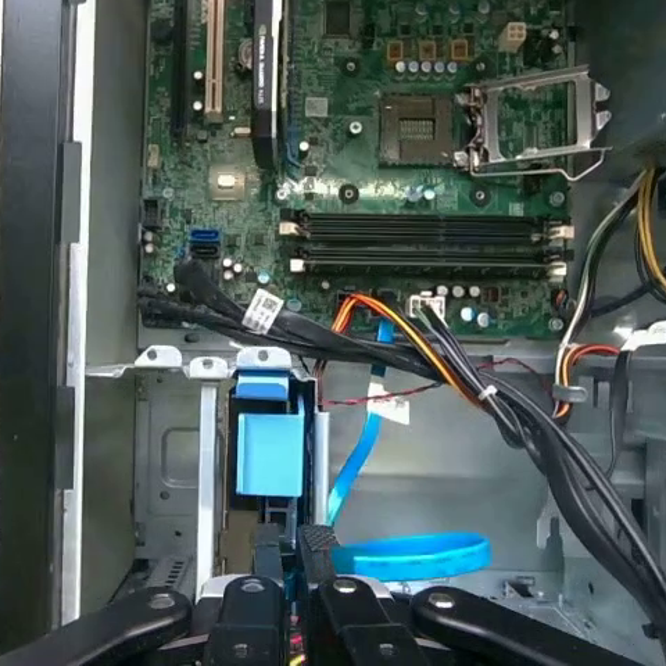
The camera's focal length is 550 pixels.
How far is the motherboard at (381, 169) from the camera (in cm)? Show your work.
True span ≈ 23.1 cm
Endpoints: (144, 169), (559, 169)
Apparent span = 559 - 144 = 415 px
Depth = focal length * true span / apparent span = 550 * 23.1 / 415 = 30.6 cm
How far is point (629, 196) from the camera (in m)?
0.300
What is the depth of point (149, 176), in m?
0.322
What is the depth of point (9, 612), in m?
0.163
